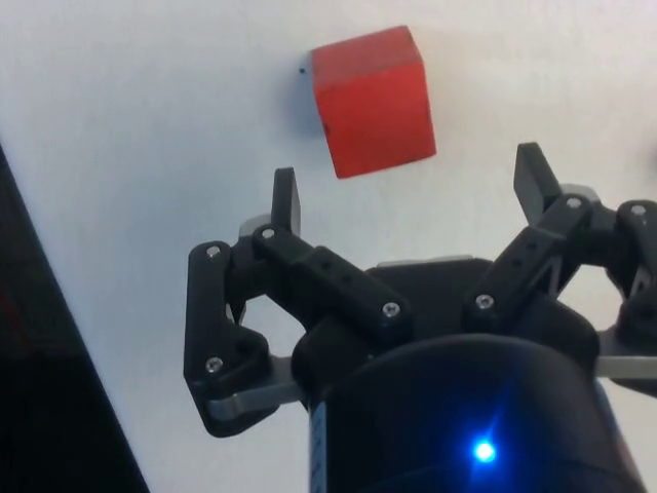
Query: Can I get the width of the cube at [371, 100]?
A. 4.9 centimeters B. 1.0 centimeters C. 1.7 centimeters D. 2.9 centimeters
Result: A. 4.9 centimeters
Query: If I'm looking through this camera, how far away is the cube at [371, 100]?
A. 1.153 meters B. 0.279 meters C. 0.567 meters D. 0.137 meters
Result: B. 0.279 meters
